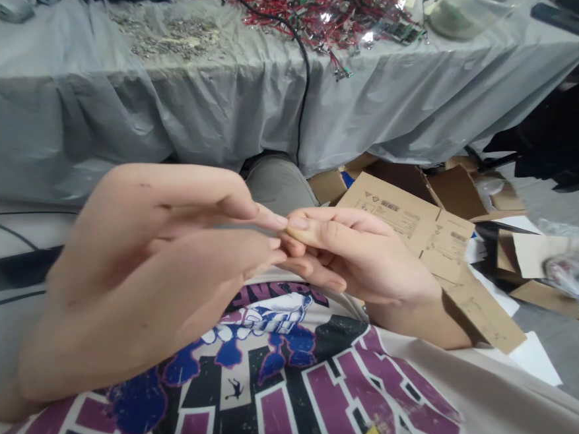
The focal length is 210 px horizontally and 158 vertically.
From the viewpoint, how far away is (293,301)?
260 millimetres

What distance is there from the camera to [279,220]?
0.12 metres

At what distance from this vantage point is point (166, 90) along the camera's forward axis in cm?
26.1

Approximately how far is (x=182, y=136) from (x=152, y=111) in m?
0.07

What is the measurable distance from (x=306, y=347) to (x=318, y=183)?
0.71 m

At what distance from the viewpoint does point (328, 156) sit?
2.043 ft

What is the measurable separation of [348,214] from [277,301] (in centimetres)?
17.5

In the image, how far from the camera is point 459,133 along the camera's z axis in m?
0.69

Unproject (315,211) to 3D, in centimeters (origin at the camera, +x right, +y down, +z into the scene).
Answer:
(1.9, -0.6, 15.4)

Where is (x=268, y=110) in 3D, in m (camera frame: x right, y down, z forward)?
(-0.037, -0.248, 0.350)

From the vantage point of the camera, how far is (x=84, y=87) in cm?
21.8

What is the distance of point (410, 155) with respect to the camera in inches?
33.13

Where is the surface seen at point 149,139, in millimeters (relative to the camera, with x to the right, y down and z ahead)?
(-259, -190, 364)

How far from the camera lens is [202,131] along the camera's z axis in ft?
1.24

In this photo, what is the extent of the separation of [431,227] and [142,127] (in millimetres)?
949

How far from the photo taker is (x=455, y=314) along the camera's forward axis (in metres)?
0.70

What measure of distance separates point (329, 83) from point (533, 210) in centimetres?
188.0
